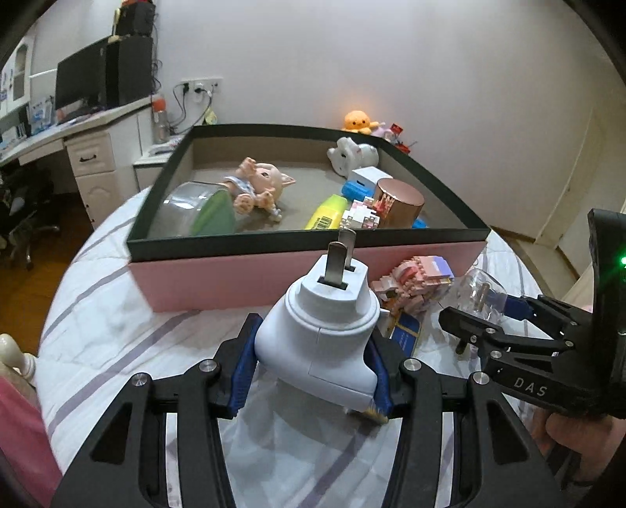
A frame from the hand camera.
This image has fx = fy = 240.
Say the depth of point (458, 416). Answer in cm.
5.7 cm
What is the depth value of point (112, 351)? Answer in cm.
10.4 cm
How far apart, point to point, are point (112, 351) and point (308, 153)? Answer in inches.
12.5 in
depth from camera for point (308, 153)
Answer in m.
0.317 m
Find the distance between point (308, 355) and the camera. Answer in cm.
8.4 cm
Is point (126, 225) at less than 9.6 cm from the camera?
no
